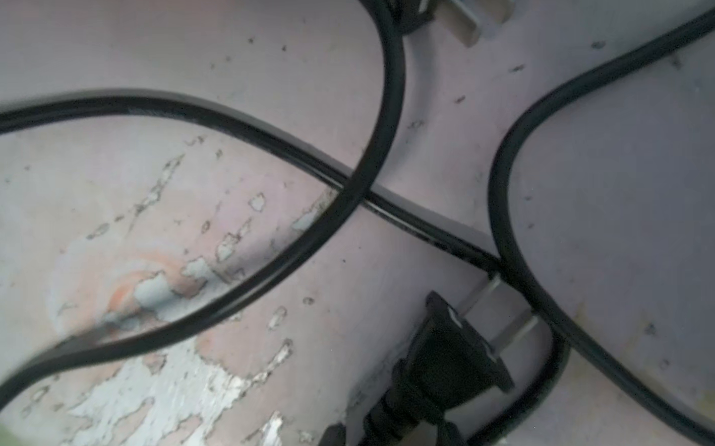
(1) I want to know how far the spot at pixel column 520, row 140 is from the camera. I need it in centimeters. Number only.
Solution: 9.1
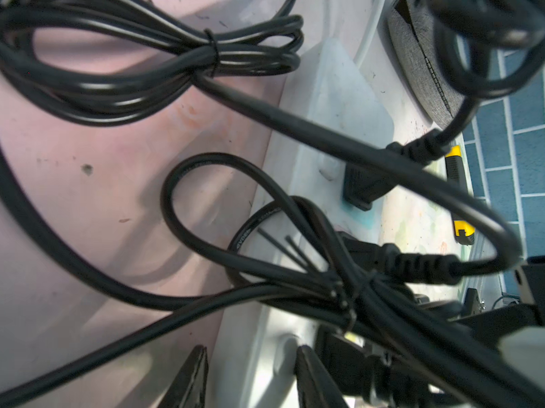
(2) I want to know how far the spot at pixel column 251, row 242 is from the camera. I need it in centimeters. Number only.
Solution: 9.8
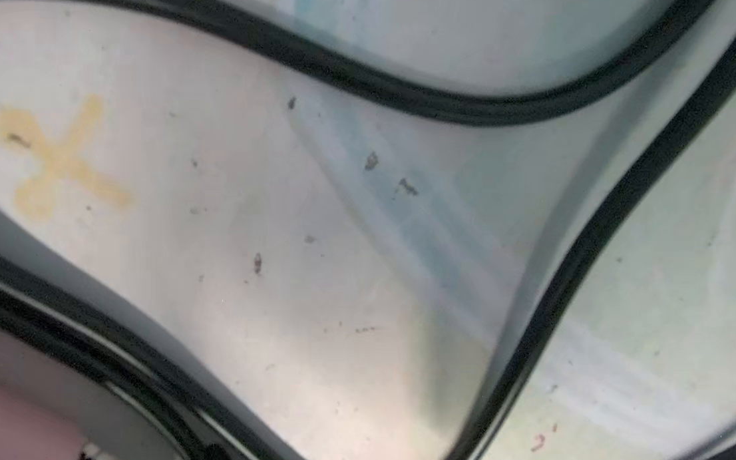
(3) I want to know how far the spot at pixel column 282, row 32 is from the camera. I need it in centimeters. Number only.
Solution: 7.4
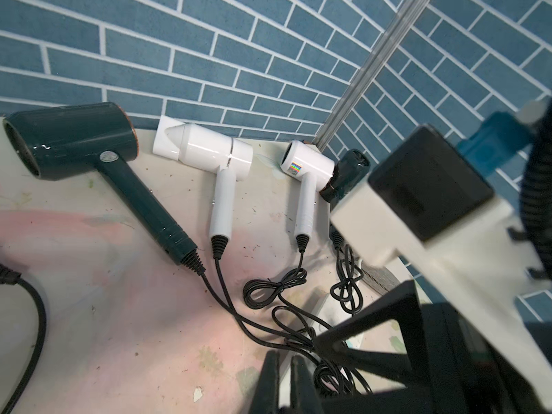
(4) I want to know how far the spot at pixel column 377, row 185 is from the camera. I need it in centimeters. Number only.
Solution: 7.1
